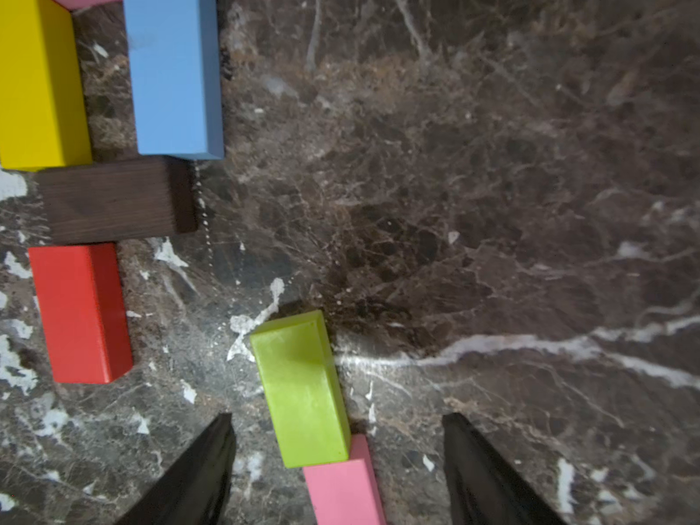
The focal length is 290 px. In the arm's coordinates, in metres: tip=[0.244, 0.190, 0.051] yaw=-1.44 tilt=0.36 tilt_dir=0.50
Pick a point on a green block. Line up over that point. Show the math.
Green block: pixel (299, 386)
Where the gripper would land: (351, 368)
Error right in the picture ≈ -0.020 m
Error up in the picture ≈ -0.001 m
Picture right, in the arm's axes = (cos(yaw), sin(yaw)) = (cos(-1.44), sin(-1.44)) = (0.130, -0.991)
Picture up, in the arm's axes = (-sin(yaw), cos(yaw)) = (0.991, 0.130)
Move = error right · picture right + error up · picture up = -0.020 · (0.130, -0.991) + (-0.001) · (0.991, 0.130) = (-0.004, 0.020) m
Target = tip + move = (0.244, 0.190) + (-0.004, 0.020) = (0.240, 0.210) m
Distance to move = √((-0.004)² + 0.020²) = 0.02040 m
Lined up before moving (within 0.02 m)? 0.02040 ≥ 0.02, so no
